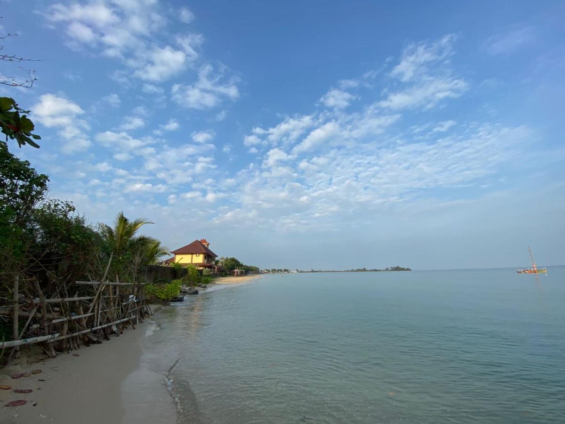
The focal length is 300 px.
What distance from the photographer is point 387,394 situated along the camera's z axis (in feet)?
18.8

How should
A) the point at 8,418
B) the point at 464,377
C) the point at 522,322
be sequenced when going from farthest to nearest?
the point at 522,322 → the point at 464,377 → the point at 8,418

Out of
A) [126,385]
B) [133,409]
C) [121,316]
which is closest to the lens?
[133,409]

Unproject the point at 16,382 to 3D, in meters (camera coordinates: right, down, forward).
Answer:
(-4.54, 2.91, 5.05)

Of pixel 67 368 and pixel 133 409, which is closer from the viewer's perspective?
pixel 133 409

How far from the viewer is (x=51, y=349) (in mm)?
6555

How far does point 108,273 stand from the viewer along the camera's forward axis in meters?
9.26

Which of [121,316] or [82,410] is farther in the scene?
[121,316]

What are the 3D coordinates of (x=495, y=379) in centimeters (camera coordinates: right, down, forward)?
(487, 385, 678)

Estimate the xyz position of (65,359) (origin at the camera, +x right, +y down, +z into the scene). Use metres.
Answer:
(-4.83, 3.29, 6.59)

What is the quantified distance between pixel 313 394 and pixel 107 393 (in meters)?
3.68

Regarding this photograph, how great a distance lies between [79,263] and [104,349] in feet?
7.86

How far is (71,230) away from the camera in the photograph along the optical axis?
300 inches

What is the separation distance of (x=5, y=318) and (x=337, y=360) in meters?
7.44

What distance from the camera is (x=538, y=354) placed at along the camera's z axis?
29.5 ft

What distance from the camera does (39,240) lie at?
292 inches

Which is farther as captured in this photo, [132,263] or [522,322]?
[522,322]

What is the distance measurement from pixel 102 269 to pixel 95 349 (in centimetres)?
235

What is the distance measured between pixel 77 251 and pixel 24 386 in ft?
11.9

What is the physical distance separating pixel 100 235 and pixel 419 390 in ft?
33.3

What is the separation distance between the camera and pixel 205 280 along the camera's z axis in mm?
38281

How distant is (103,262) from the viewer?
9.25 metres

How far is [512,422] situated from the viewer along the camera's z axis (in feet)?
15.8
